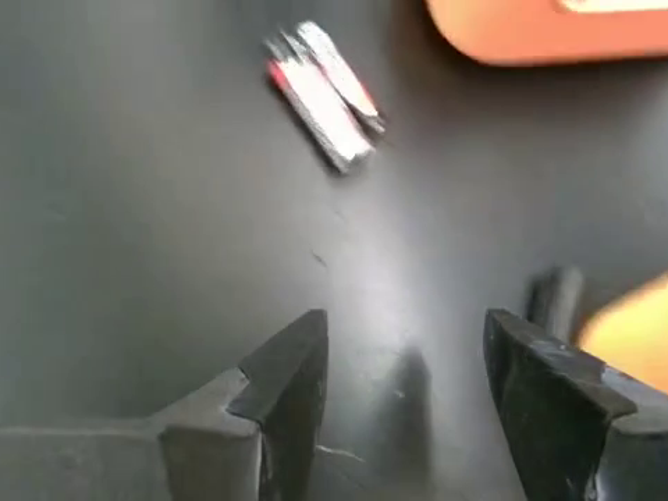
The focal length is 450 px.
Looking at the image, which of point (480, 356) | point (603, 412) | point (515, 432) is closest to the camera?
point (603, 412)

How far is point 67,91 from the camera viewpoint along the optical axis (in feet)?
0.475

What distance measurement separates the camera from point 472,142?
157mm

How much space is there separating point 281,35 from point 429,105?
0.058 meters

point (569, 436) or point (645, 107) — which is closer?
point (569, 436)

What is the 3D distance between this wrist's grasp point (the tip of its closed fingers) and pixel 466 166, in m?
0.073

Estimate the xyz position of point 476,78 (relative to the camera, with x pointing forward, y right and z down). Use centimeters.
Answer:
(16.7, 5.4, -6.5)

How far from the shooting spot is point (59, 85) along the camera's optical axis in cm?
14.5

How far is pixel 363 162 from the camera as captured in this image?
149 mm

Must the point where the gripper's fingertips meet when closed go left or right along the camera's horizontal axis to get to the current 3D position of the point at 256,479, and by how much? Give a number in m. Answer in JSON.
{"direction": "left", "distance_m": 0.026}

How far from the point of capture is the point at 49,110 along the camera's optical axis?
142 mm

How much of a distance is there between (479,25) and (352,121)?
57 millimetres

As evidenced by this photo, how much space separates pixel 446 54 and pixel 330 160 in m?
0.066

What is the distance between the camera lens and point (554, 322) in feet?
0.449

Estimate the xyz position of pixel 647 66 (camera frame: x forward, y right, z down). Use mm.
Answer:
(179, 130, -77)

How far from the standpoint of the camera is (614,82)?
17.4 cm

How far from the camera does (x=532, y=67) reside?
0.565 ft

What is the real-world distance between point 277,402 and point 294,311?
6.8 cm

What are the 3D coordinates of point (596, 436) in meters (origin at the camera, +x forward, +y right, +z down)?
(0.060, 0.036, 0.026)

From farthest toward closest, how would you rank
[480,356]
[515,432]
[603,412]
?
[480,356]
[515,432]
[603,412]

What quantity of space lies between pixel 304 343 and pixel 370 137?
8.9cm

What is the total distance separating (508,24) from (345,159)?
2.89 inches

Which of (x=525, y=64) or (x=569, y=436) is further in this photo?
(x=525, y=64)

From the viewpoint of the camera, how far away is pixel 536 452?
77 millimetres

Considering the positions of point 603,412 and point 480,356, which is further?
point 480,356

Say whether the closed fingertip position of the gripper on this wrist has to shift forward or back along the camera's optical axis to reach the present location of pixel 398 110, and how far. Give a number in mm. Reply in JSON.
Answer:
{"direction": "forward", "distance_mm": 49}

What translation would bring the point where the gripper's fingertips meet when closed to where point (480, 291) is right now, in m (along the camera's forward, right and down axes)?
(0.034, 0.031, -0.006)
